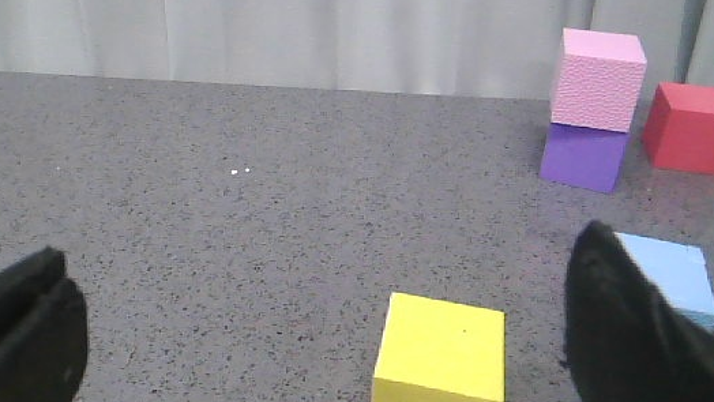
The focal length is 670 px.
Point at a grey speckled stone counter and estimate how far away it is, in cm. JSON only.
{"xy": [247, 215], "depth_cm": 52.5}
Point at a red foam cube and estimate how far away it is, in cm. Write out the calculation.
Location: (694, 127)
Edges: (689, 172), (700, 84)
Span in pixels = sqrt((700 - 689)^2 + (172 - 84)^2) = 89 px
Real span: about 8.2 cm
Depth = focal length * real span / span in pixels = 670 * 8.2 / 89 = 61.7 cm
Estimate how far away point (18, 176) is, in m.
0.56
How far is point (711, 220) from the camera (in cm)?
54.1
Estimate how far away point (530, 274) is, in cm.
47.4
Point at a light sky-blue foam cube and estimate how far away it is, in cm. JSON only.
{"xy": [673, 277], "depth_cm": 38.5}
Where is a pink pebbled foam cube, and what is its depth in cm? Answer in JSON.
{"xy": [600, 78], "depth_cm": 51.9}
